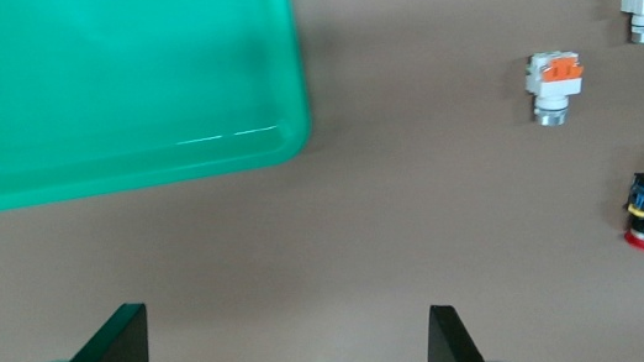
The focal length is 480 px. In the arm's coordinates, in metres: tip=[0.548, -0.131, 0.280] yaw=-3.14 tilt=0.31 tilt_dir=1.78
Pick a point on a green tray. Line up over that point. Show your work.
Green tray: pixel (109, 37)
Where the gripper would land: (286, 89)
Gap right in the image ≈ -0.148 m
Gap up in the image ≈ 0.046 m
Image right, in the arm's axes = (cos(yaw), sin(yaw)) = (cos(-3.14), sin(-3.14)) = (-1.000, -0.002)
Image up, in the arm's axes = (-sin(yaw), cos(yaw)) = (0.002, -1.000)
Move = gap right × image right + gap up × image up = -0.148 × (-1.000, -0.002) + 0.046 × (0.002, -1.000) = (0.148, -0.046) m
New position = tip + move = (0.548, -0.131) + (0.148, -0.046) = (0.696, -0.177) m
Distance to move = √(0.148² + (-0.046)²) = 0.155 m
Lined up before the move (within 0.02 m)? 0.155 ≥ 0.02, so no
